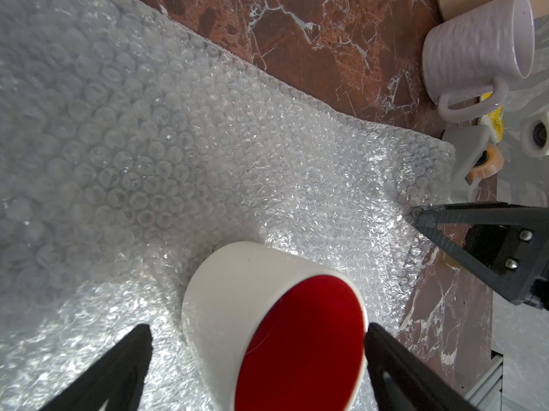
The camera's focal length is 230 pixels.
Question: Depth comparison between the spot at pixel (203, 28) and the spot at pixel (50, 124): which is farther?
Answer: spot at pixel (203, 28)

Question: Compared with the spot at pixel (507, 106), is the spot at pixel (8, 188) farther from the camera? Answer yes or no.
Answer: no

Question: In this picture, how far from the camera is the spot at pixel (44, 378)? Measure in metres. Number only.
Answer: 0.11

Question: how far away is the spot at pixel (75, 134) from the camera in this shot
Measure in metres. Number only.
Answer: 0.12

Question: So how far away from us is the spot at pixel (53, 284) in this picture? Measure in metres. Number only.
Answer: 0.11

